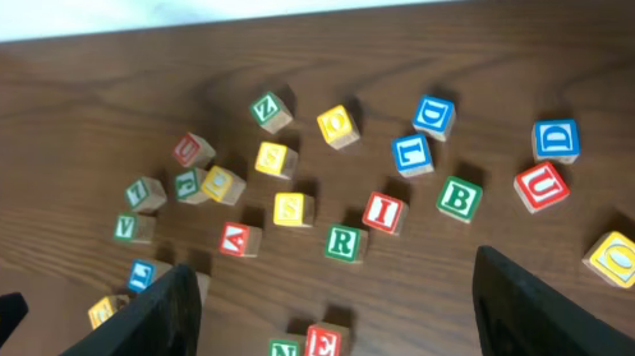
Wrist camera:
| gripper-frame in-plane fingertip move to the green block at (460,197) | 11.3 cm right and 11.9 cm down |
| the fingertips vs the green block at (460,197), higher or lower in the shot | lower |
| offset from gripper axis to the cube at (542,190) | 17.2 cm right and 10.3 cm down |
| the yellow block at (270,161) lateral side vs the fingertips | left |
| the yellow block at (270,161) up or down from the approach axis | down |
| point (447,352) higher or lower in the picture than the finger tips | lower |
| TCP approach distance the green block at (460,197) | 22.6 cm |
